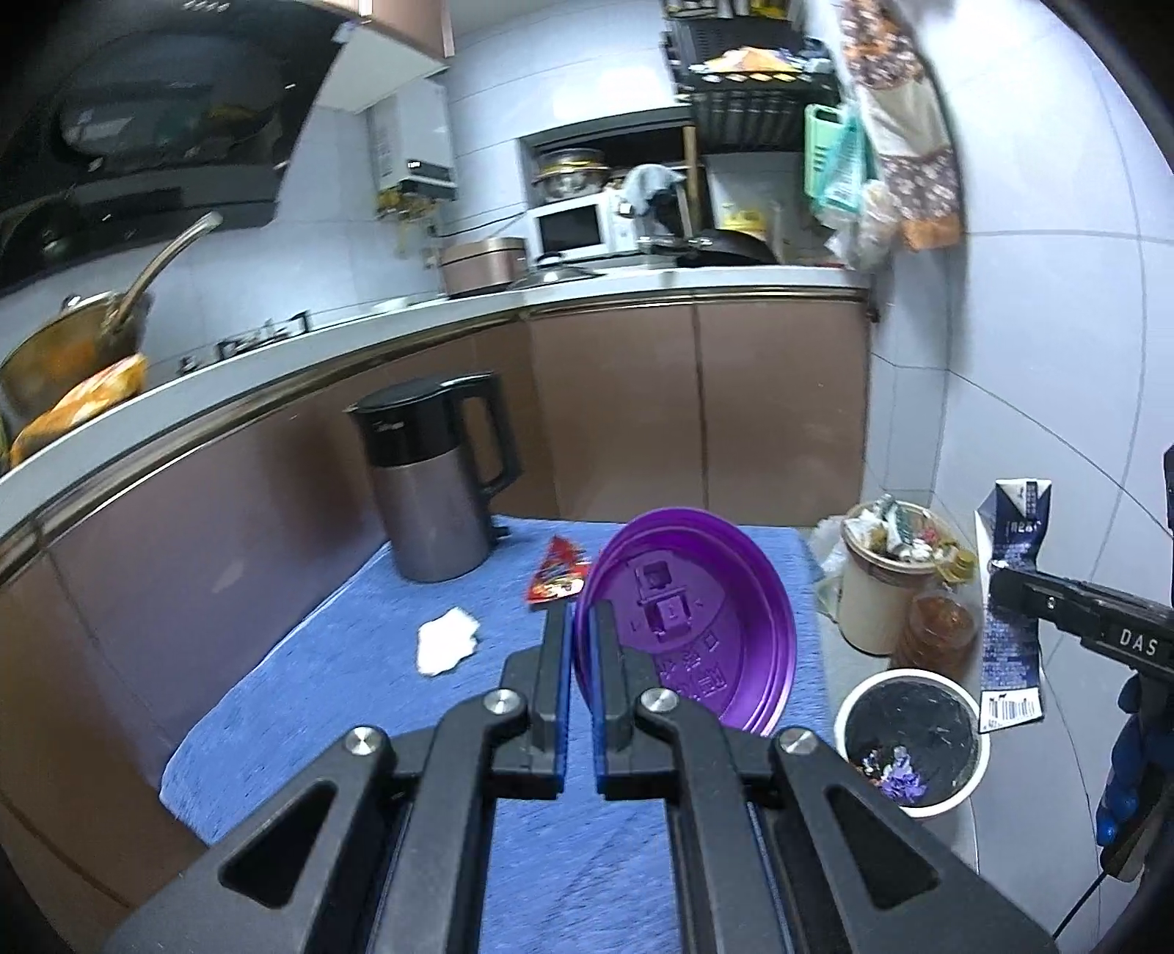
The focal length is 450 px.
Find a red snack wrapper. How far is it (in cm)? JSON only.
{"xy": [564, 568], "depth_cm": 50.0}
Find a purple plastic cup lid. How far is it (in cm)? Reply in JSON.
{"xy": [690, 588], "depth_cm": 14.0}
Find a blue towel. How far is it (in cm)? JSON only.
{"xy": [580, 869], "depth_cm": 21.6}
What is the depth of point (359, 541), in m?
0.614
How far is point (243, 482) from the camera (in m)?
0.422
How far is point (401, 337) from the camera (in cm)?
68.5
